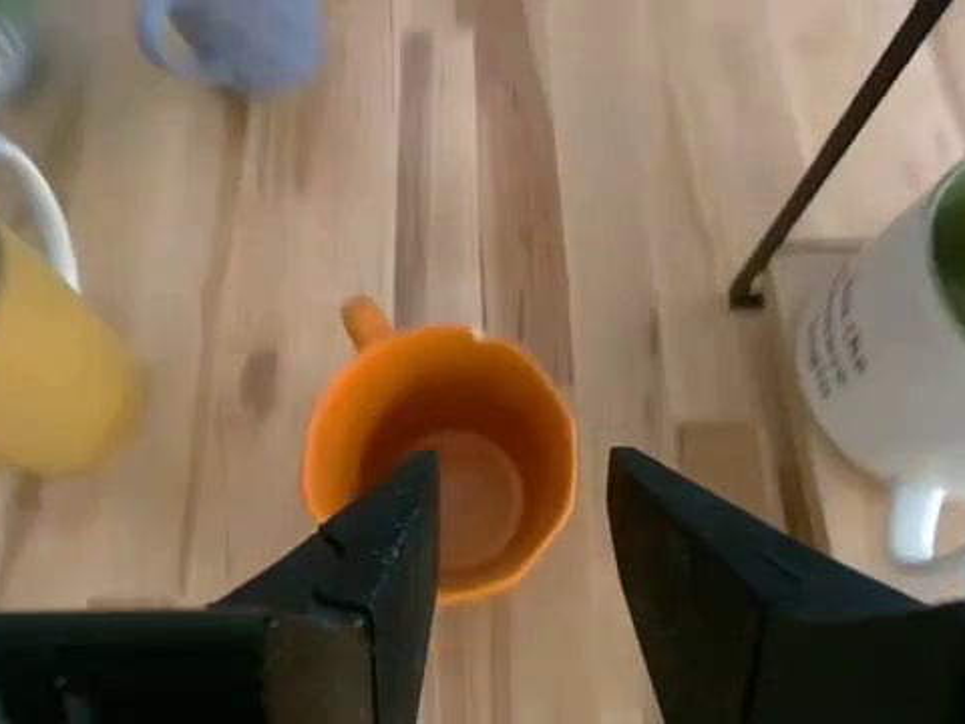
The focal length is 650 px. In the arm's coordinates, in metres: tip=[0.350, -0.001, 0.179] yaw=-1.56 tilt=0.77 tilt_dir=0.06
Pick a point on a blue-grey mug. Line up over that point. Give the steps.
Blue-grey mug: pixel (252, 39)
Where the gripper would land: (518, 550)
Gap right in the image ≈ -0.131 m
Gap up in the image ≈ 0.259 m
Image right, in the arm's axes = (cos(yaw), sin(yaw)) = (cos(-1.56), sin(-1.56)) = (0.011, -1.000)
Image up, in the arm's axes = (-sin(yaw), cos(yaw)) = (1.000, 0.011)
Move = gap right × image right + gap up × image up = -0.131 × (0.011, -1.000) + 0.259 × (1.000, 0.011) = (0.258, 0.134) m
New position = tip + move = (0.350, -0.001) + (0.258, 0.134) = (0.608, 0.133) m
Distance to move = √(0.258² + 0.134²) = 0.291 m
Lined up before moving (within 0.02 m)? 0.291 ≥ 0.02, so no
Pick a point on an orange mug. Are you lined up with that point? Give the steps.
Orange mug: pixel (441, 391)
Where the gripper would land: (518, 550)
Gap right in the image ≈ -0.028 m
Gap up in the image ≈ 0.064 m
Image right, in the arm's axes = (cos(yaw), sin(yaw)) = (cos(-1.56), sin(-1.56)) = (0.011, -1.000)
Image up, in the arm's axes = (-sin(yaw), cos(yaw)) = (1.000, 0.011)
Move = gap right × image right + gap up × image up = -0.028 × (0.011, -1.000) + 0.064 × (1.000, 0.011) = (0.064, 0.029) m
New position = tip + move = (0.350, -0.001) + (0.064, 0.029) = (0.414, 0.028) m
Distance to move = √(0.064² + 0.029²) = 0.070 m
Lined up (within 0.02 m)? 0.070 ≥ 0.02, so no
